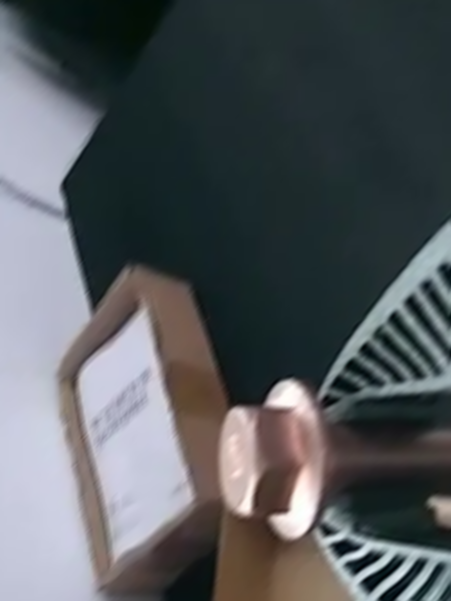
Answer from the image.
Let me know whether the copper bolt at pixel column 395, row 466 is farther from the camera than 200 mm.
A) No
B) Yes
A
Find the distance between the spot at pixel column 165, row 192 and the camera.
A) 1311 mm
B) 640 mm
B
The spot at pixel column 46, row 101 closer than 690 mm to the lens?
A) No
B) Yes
A
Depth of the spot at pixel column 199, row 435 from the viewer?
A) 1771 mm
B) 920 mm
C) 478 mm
C
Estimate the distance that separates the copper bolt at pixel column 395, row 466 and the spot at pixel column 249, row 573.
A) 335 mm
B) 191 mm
A
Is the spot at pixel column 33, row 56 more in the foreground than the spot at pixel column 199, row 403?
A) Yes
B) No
B
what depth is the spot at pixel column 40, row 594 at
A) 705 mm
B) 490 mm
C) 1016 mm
B
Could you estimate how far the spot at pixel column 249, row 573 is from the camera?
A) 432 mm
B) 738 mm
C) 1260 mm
A
